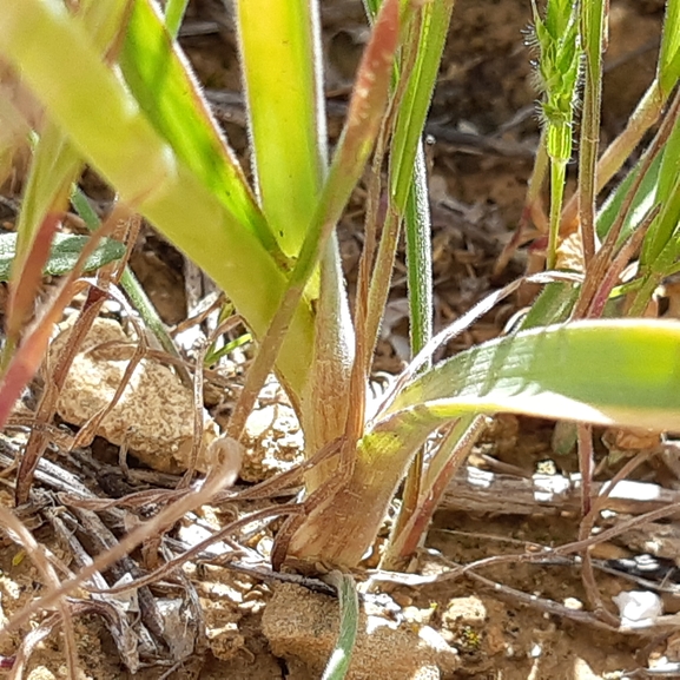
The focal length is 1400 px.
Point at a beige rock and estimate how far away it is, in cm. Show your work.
Location: (138, 404)
Edge pixels: (57, 337), (206, 466)
Span in the image = √((206 − 57)² + (466 − 337)²) = 197 px
Actual span ≈ 3.3 cm
Depth = focal length × actual span ÷ span in the image = 1400 × 3.3 ÷ 197 = 23.5 cm
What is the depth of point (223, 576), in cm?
22.1
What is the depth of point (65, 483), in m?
0.217
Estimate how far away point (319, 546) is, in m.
0.206
